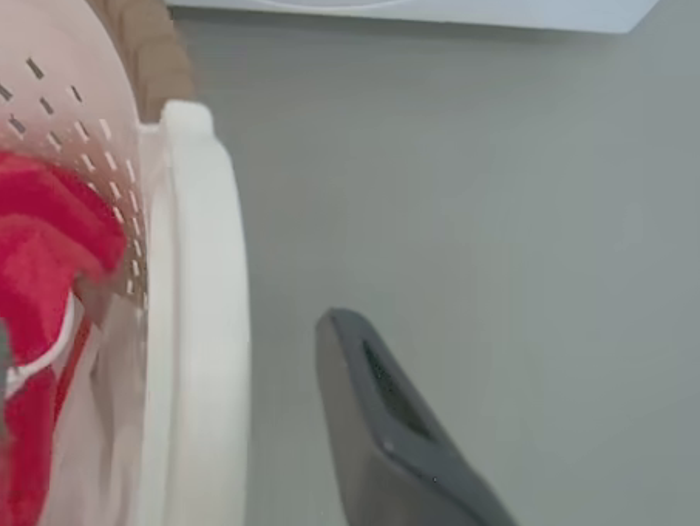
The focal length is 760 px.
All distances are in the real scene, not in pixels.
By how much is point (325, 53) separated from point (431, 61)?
0.042 m

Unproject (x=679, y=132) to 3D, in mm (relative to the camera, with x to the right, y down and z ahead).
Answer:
(120, -49, 326)

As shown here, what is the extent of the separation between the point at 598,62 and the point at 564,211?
66 millimetres

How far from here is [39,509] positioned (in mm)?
167

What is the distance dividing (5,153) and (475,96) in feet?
0.626

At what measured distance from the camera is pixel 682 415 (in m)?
0.290

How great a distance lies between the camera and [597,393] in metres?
0.288

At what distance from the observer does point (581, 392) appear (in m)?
0.288

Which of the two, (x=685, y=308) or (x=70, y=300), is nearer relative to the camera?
(x=70, y=300)

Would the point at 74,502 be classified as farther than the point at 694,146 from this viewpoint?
No

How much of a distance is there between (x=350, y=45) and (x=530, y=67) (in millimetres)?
70

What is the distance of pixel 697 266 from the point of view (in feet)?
1.013

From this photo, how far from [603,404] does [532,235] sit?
0.207ft

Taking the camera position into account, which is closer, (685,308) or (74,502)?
(74,502)

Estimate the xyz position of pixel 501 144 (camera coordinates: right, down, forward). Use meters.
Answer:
(0.055, -0.045, 0.314)

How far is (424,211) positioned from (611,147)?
76 mm

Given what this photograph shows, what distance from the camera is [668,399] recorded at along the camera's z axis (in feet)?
0.954

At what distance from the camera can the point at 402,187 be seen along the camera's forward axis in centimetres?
30.2

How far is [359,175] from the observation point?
301 millimetres

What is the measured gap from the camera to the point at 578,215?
1.014 feet

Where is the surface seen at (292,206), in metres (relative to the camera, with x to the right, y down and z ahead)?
(-0.021, -0.021, 0.291)
